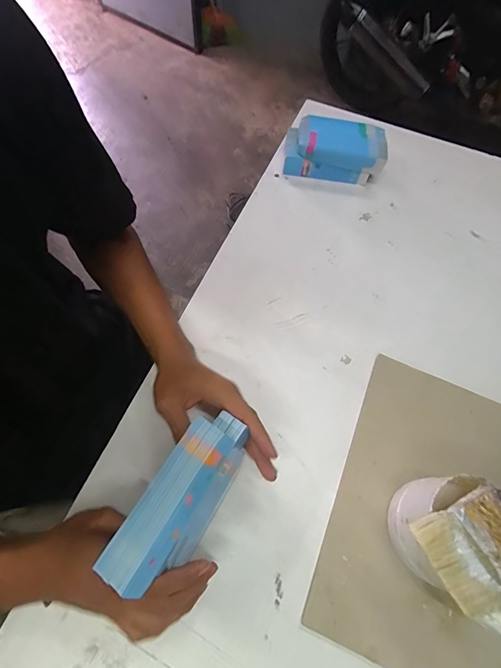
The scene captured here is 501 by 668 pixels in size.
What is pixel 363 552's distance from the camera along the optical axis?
1.160ft

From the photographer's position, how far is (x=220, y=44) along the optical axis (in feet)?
6.988

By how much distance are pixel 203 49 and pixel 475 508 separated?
2.616m

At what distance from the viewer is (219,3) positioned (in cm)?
199.3

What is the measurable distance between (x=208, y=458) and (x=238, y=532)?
13.8 centimetres

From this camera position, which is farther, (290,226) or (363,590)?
(290,226)

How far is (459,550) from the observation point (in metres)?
0.278

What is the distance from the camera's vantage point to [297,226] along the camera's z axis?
553mm

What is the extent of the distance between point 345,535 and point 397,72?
183.8 centimetres

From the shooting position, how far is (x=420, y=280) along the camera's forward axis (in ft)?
1.623

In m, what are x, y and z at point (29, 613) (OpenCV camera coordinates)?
(-0.208, 0.263, 0.313)

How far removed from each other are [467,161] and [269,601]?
0.788 meters

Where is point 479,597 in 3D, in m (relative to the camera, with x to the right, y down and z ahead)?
(0.184, 0.212, 0.268)

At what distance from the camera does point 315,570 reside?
1.115 feet

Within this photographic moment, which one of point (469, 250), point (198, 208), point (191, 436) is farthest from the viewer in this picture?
point (198, 208)

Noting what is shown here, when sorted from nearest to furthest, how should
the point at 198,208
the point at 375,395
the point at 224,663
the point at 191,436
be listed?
1. the point at 191,436
2. the point at 224,663
3. the point at 375,395
4. the point at 198,208

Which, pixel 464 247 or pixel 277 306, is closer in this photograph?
pixel 277 306

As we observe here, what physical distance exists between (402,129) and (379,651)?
0.823 meters

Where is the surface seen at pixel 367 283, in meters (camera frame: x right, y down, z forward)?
(0.177, -0.076, 0.502)

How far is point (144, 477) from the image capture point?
373 millimetres

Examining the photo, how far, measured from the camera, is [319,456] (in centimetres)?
39.0

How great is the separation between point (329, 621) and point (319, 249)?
0.464 m

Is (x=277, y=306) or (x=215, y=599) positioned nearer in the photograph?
(x=215, y=599)
